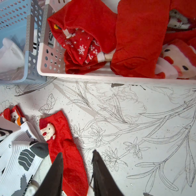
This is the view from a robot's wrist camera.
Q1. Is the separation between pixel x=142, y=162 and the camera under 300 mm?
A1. Yep.

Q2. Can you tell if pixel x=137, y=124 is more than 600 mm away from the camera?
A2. Nope.

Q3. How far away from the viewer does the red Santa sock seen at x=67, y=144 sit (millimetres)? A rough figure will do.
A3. 259 mm.

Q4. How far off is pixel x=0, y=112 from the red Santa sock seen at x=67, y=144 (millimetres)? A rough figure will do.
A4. 294 mm.

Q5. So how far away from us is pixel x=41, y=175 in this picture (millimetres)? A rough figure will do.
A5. 291 mm.

